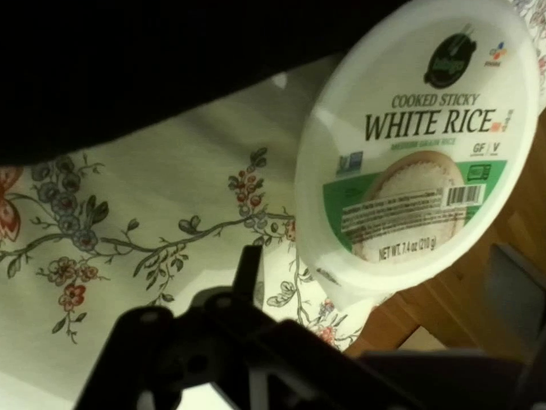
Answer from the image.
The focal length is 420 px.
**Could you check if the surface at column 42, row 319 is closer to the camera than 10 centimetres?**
no

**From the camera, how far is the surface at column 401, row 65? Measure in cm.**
15.2

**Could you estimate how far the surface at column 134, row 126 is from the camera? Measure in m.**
0.116

